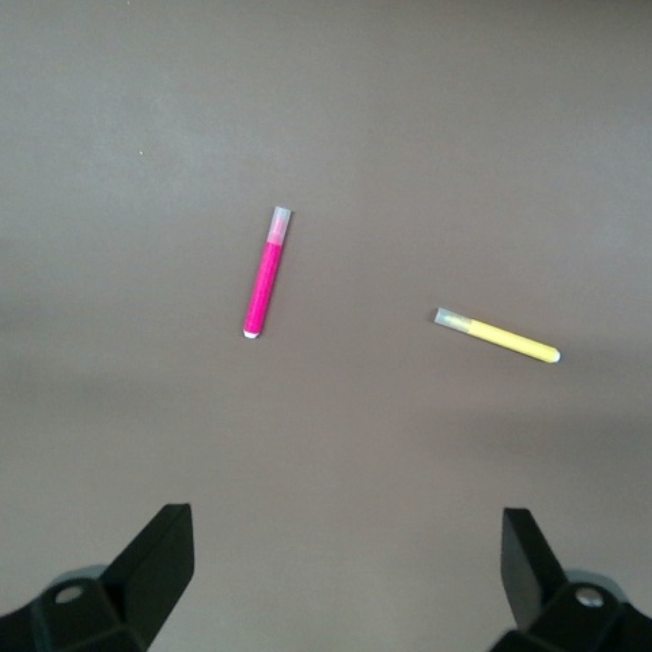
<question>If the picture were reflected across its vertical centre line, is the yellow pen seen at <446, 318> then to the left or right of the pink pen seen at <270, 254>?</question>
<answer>left</answer>
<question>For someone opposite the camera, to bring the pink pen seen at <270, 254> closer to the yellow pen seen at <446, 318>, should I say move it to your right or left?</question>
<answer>left</answer>
